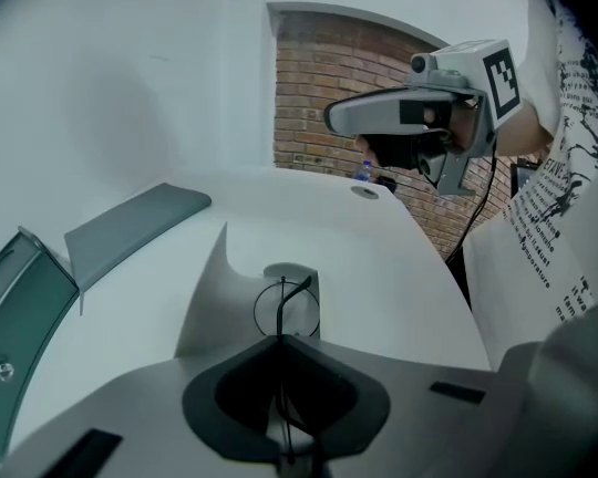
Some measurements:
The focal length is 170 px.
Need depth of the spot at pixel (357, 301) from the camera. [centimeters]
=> Estimated at 15.9cm.
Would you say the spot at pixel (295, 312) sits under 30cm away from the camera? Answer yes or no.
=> yes
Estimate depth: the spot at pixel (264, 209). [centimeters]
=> The spot at pixel (264, 209) sits about 27.2cm away.
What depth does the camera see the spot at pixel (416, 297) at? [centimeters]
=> 17.2cm or so.
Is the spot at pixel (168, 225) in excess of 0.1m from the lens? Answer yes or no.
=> yes
